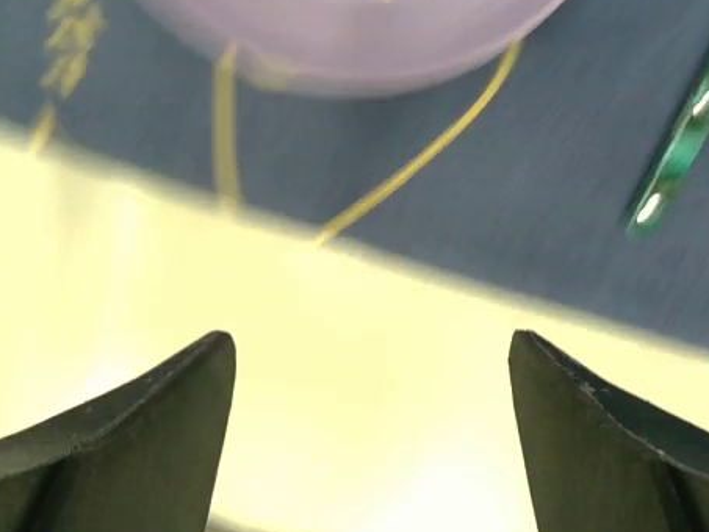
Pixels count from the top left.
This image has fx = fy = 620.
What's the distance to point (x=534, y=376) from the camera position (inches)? about 5.0 in
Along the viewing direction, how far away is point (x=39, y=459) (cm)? about 7.5 cm
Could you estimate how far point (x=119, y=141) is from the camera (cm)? about 26.9 cm
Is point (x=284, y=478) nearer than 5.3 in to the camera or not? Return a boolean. false
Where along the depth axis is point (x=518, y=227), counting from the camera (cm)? about 26.1 cm
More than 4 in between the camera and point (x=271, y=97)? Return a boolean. true
